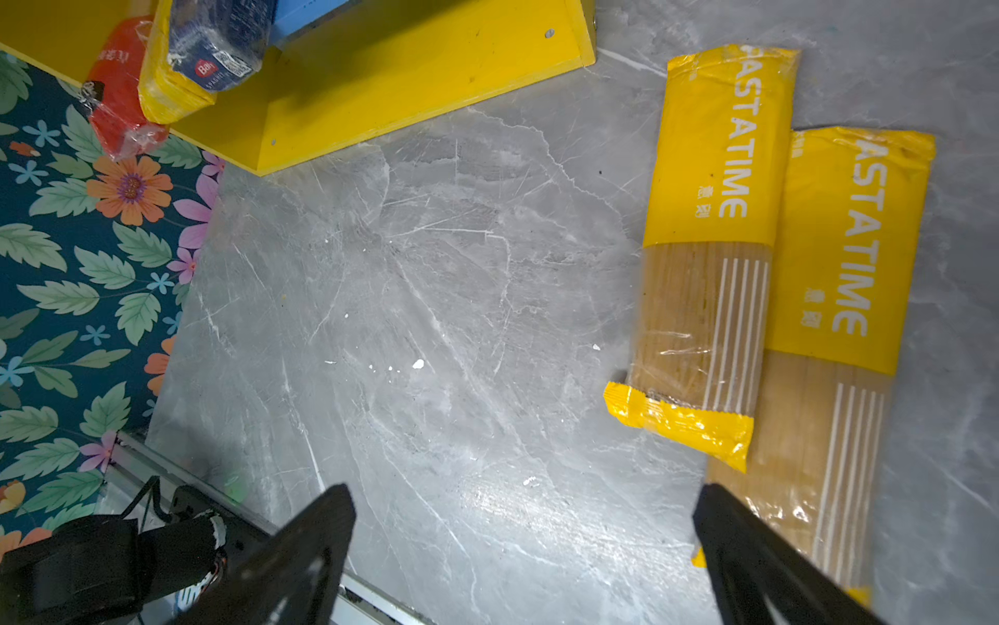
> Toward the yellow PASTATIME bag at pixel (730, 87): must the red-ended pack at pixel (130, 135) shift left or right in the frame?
Right.
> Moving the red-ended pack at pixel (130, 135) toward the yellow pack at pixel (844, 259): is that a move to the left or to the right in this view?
Right.
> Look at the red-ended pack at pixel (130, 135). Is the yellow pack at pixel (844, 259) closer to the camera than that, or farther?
Closer.
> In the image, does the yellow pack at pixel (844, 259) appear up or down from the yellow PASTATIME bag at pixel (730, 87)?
Down.
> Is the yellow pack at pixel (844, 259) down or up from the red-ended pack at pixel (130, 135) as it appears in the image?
Down.
